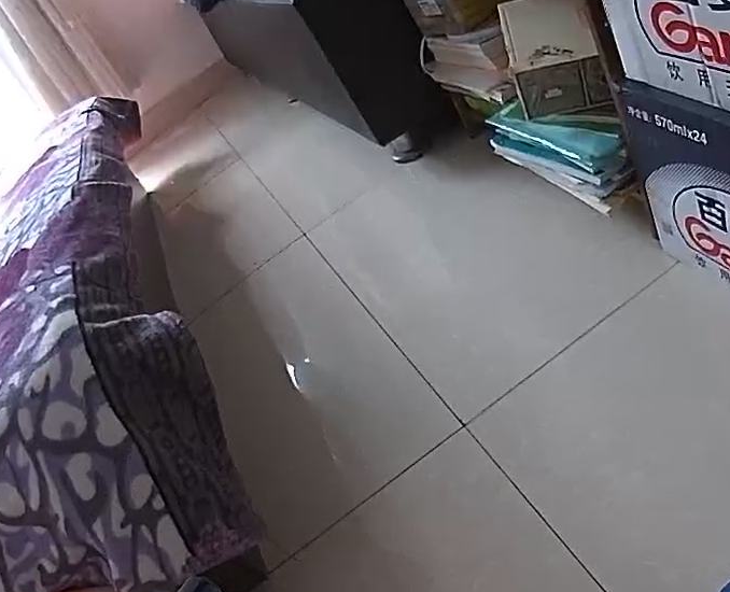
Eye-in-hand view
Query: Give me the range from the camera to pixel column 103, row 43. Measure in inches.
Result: 84.7 inches
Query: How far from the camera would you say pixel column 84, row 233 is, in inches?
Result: 30.3 inches
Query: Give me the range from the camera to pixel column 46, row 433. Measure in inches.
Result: 19.6 inches
